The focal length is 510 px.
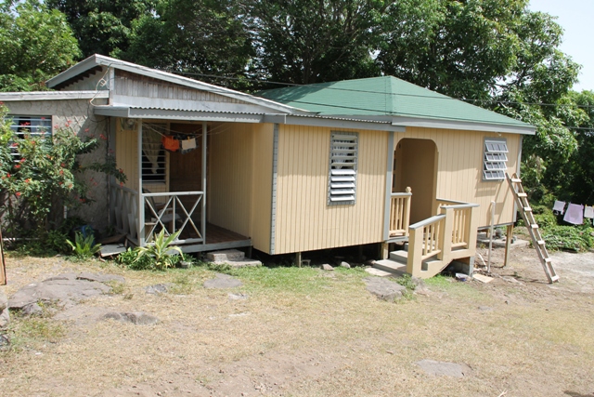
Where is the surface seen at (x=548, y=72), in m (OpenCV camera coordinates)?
(9.71, -4.86, 19.55)

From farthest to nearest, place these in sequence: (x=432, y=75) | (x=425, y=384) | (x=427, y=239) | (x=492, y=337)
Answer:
1. (x=432, y=75)
2. (x=427, y=239)
3. (x=492, y=337)
4. (x=425, y=384)

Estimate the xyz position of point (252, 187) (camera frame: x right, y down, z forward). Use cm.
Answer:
(-85, -21, 975)

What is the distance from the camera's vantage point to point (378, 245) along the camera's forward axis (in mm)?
11516

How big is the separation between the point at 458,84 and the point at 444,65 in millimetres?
1452

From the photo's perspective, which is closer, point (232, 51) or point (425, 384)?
point (425, 384)

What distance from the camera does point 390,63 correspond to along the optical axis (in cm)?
2050

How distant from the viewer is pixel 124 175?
30.9ft

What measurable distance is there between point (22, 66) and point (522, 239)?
17427mm

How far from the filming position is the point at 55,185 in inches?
339

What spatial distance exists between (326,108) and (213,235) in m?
4.78

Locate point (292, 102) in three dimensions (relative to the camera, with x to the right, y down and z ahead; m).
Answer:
(-0.12, -2.71, 14.37)

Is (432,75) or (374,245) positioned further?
(432,75)

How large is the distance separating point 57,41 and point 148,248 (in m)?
11.5

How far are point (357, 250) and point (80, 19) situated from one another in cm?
1624

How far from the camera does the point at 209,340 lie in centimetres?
579

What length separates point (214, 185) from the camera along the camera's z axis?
11.1m

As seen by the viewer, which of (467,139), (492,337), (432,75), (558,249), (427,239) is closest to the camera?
(492,337)

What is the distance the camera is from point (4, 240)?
892 centimetres

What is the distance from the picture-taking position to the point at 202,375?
16.2 ft

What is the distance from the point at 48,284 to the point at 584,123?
72.5 feet

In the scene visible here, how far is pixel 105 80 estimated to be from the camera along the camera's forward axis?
31.2 ft

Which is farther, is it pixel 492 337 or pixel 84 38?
pixel 84 38
